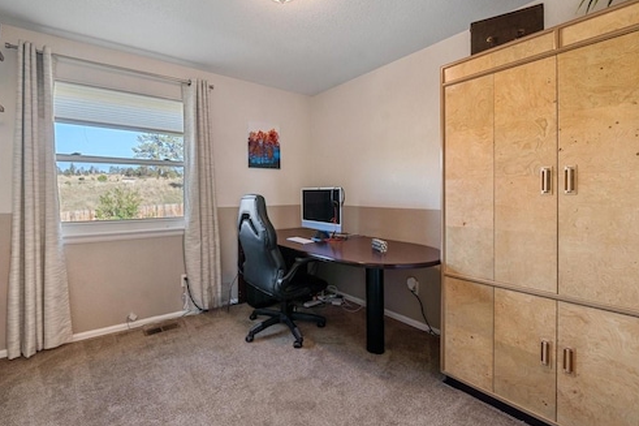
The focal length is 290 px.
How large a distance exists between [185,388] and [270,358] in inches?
24.3

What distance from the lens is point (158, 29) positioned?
2176 mm

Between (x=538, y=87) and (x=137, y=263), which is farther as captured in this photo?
(x=137, y=263)

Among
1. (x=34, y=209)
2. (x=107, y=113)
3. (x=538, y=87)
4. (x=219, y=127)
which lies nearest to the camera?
(x=538, y=87)

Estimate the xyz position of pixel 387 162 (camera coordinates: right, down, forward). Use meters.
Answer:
(0.65, -0.52, 3.10)

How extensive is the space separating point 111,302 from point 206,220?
1.11m

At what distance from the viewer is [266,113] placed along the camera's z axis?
3515mm

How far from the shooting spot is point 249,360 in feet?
7.09

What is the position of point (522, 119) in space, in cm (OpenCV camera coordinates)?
(104, -50, 168)

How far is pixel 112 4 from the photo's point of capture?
1.85m

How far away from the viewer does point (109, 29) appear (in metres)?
2.13

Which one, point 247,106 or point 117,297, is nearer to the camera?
point 117,297

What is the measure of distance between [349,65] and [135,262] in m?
2.88

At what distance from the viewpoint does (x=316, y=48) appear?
2.65 m

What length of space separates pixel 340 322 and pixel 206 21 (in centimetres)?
284

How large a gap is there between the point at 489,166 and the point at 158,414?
2.35m

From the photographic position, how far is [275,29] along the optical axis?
229 centimetres

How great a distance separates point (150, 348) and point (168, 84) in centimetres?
245

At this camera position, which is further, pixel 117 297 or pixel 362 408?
pixel 117 297

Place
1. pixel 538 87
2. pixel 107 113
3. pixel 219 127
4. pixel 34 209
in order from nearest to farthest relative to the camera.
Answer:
pixel 538 87 < pixel 34 209 < pixel 107 113 < pixel 219 127

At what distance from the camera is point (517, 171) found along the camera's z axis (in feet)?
5.61

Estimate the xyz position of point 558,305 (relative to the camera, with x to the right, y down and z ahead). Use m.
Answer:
(1.15, 0.45, 1.61)

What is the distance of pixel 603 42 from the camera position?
1454 millimetres
